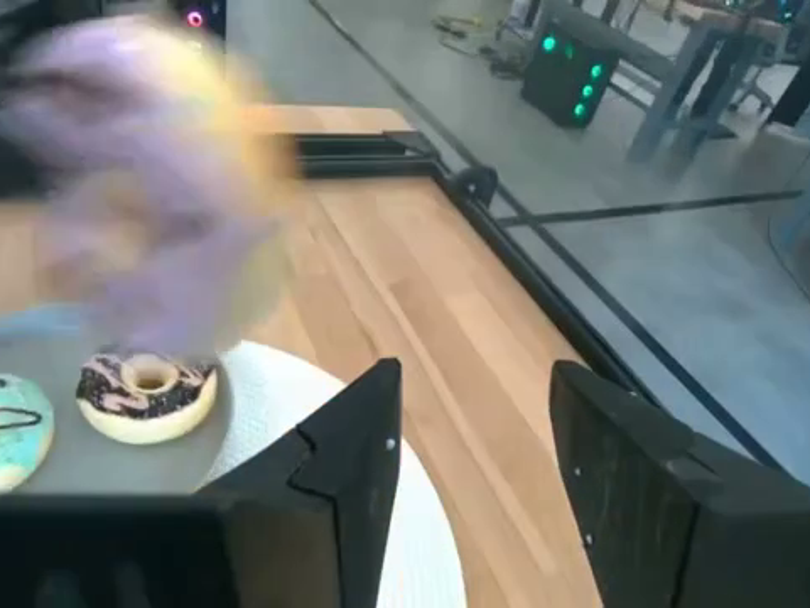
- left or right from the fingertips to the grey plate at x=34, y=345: Left.
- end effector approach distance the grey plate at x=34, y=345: 0.241 m.
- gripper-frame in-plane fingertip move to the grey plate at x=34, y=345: Left 0.281 m, then down 0.105 m.
